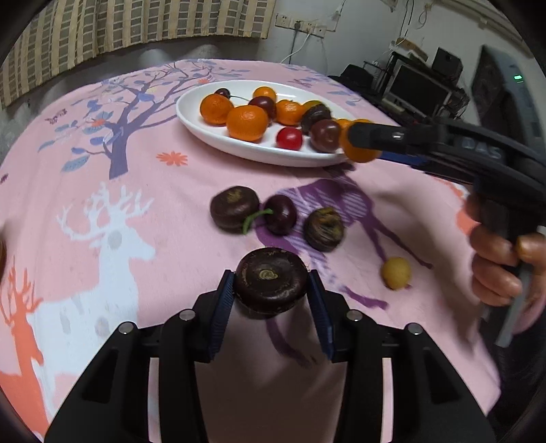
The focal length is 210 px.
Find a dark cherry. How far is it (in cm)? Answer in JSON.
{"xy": [283, 219], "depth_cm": 14.3}
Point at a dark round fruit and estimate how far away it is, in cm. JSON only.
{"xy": [270, 282], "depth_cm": 10.6}
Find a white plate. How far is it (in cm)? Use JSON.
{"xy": [262, 151], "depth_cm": 16.6}
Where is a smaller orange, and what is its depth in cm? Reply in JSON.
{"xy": [215, 108], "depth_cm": 20.9}
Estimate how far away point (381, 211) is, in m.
0.198
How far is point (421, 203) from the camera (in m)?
0.223
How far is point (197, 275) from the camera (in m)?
0.126
